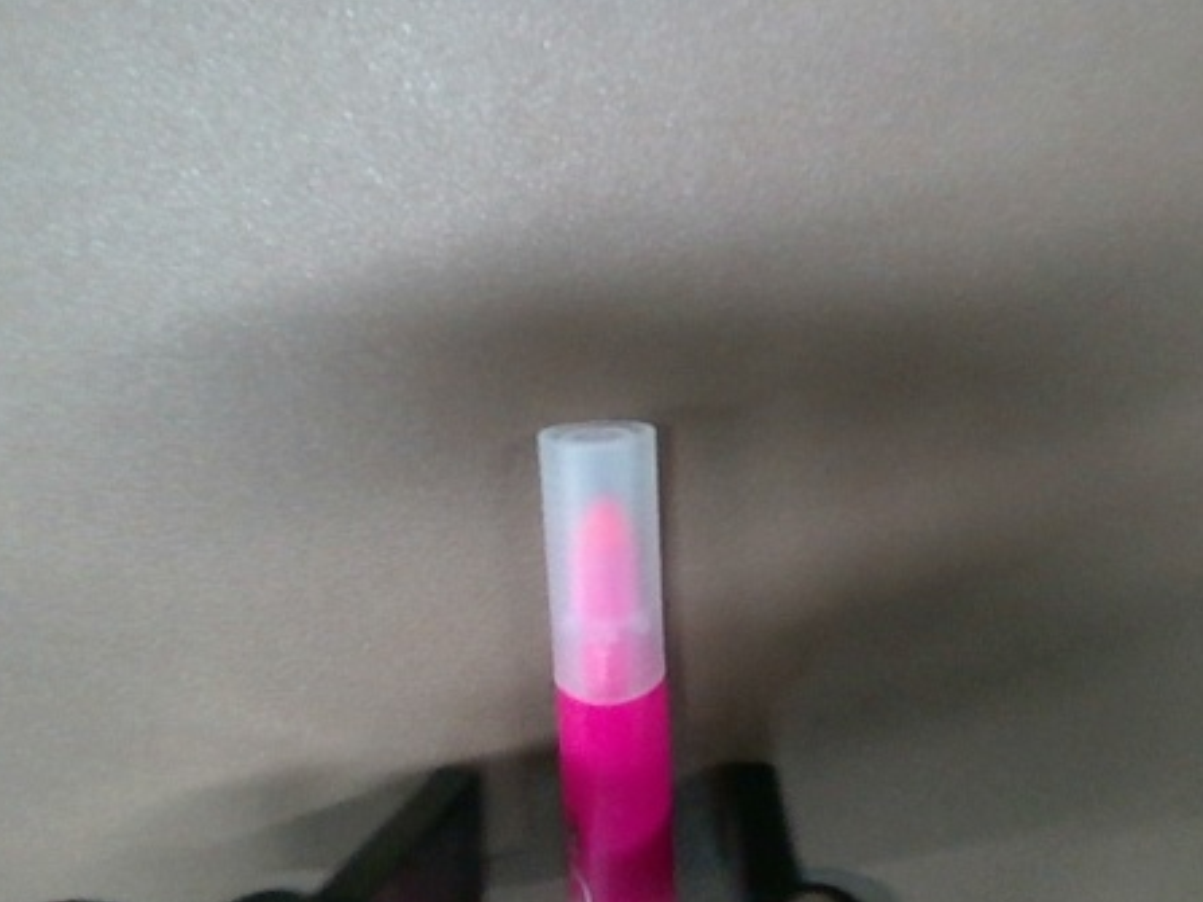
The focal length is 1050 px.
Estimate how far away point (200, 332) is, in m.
0.131
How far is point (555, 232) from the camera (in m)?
0.131
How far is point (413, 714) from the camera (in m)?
0.142
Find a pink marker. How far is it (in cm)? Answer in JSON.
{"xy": [601, 464], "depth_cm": 13.2}
